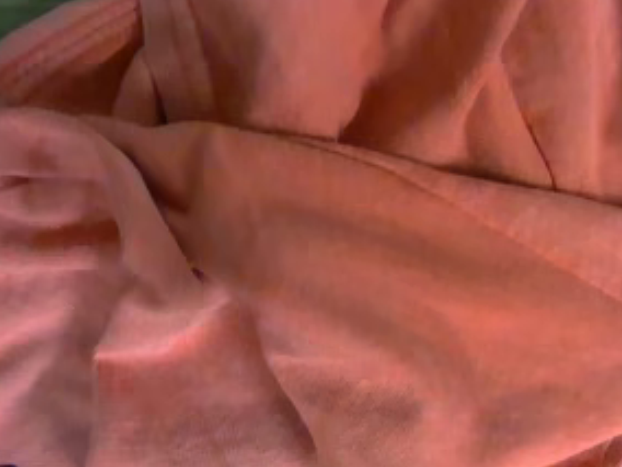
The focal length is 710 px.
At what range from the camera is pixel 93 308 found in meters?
0.171

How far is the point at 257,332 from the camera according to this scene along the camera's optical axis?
0.168 m

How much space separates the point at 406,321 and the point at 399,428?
0.079ft

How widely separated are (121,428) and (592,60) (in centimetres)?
15.2

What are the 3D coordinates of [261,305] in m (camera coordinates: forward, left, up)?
(0.148, 0.010, -0.015)

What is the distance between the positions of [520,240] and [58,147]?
4.43 inches

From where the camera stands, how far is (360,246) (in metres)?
0.162

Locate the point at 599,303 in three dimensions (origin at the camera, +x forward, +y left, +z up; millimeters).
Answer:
(188, -79, -19)

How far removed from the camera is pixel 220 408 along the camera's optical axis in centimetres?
16.7

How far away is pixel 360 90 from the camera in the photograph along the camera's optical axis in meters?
0.179

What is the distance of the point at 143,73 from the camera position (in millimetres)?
180

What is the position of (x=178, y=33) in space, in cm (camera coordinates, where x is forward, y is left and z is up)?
(17.7, 3.1, 4.8)

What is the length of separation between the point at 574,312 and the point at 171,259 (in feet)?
0.358

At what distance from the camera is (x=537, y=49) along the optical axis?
0.182m

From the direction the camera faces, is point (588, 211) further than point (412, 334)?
Yes

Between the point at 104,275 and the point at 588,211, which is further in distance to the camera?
the point at 588,211

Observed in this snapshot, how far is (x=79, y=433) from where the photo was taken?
174 millimetres

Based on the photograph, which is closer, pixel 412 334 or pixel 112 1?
pixel 412 334

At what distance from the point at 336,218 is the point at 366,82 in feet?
0.130

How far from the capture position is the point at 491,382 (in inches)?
6.67

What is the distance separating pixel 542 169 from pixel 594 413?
0.067 metres
